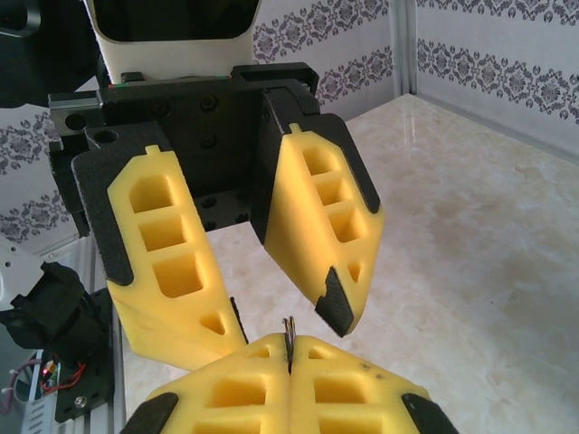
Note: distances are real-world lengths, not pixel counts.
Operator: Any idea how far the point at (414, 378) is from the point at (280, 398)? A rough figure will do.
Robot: 356 mm
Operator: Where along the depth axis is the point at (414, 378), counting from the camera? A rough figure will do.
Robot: 366 mm
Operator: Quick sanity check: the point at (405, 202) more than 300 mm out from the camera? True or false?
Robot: true
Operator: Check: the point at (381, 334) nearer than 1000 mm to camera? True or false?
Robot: true
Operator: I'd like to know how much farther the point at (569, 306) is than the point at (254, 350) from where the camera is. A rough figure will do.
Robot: 297 mm
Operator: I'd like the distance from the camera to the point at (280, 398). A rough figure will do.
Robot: 63 mm
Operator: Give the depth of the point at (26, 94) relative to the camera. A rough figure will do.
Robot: 175 mm
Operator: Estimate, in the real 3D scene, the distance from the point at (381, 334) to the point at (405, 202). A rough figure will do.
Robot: 229 mm
